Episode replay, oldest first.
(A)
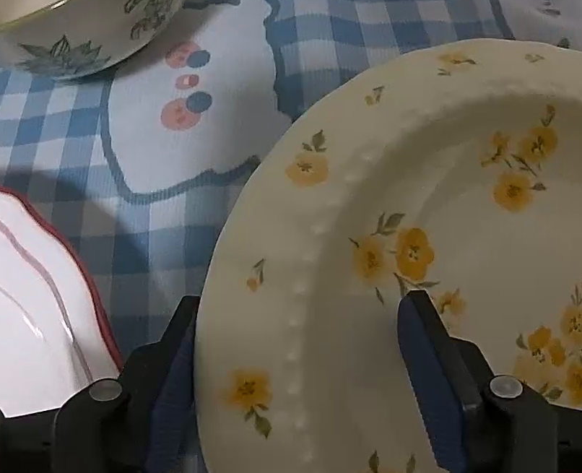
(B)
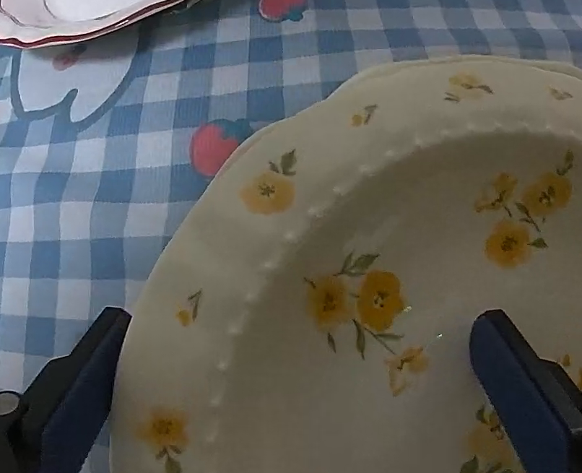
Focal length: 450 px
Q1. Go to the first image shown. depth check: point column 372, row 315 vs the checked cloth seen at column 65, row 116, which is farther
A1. As for point column 372, row 315 and the checked cloth seen at column 65, row 116, the farther away is the checked cloth seen at column 65, row 116.

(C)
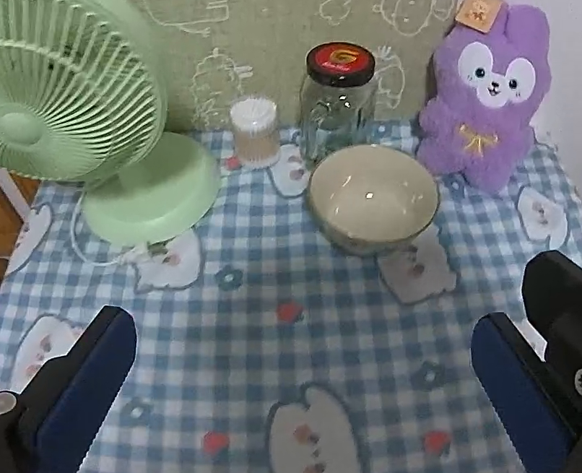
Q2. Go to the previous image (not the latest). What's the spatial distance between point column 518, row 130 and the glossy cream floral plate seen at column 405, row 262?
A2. As the crow flies, point column 518, row 130 to the glossy cream floral plate seen at column 405, row 262 is 4.8 cm.

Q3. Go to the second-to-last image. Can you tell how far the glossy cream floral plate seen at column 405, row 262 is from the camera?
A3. The glossy cream floral plate seen at column 405, row 262 has a depth from the camera of 11.6 cm.

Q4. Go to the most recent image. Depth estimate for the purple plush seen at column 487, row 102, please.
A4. The purple plush seen at column 487, row 102 is at a depth of 42.8 cm.

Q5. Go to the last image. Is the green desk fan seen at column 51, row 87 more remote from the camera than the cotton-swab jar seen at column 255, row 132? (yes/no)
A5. no

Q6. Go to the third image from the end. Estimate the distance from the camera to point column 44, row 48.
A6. The distance between the camera and point column 44, row 48 comes out to 11.6 cm.

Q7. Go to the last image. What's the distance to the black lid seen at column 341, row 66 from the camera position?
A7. The black lid seen at column 341, row 66 appears at a camera distance of 42.0 cm.

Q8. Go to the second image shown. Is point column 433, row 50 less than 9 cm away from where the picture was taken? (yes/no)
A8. no

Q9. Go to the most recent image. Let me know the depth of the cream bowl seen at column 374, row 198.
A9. The cream bowl seen at column 374, row 198 lies at roughly 45.7 cm from the camera.

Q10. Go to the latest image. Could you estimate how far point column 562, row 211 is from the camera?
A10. In camera coordinates, point column 562, row 211 has a depth of 46.0 cm.

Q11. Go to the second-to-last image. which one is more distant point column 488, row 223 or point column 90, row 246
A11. Of point column 488, row 223 and point column 90, row 246, the one sitting further away is point column 90, row 246.

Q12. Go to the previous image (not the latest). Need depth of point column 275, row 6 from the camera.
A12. Point column 275, row 6 sits 18.0 cm from the camera.

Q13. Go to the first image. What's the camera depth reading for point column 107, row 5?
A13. In camera coordinates, point column 107, row 5 has a depth of 11.2 cm.

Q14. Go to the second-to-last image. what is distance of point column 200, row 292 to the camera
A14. The camera sees point column 200, row 292 at a depth of 9.9 cm.

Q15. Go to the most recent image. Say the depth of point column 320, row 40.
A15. The estimated depth of point column 320, row 40 from the camera is 47.4 cm.

